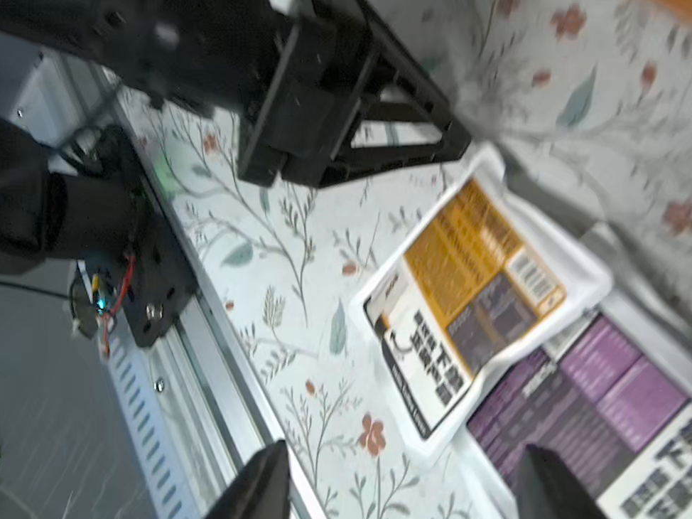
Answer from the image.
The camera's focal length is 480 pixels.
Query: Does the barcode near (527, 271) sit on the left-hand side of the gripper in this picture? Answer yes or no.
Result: no
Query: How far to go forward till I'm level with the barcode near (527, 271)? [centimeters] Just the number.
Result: 10.7
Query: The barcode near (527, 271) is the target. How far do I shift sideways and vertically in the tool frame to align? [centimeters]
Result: right 4.8, down 2.7
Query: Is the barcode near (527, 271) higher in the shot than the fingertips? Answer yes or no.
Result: yes
